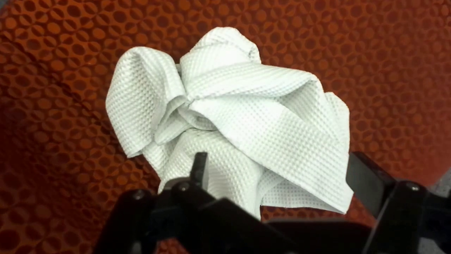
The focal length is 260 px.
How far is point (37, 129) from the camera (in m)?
0.274
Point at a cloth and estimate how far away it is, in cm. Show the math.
Location: (248, 111)
Edge pixels: (110, 86), (348, 150)
Size in the image = √((348 - 110)² + (150 - 86)²) = 246 px
Physical size ≈ 26.7 cm
Distance = focal length × physical size / size in the image = 260 × 26.7 / 246 = 28.2 cm
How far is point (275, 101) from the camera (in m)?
0.284
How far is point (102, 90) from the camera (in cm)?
30.6
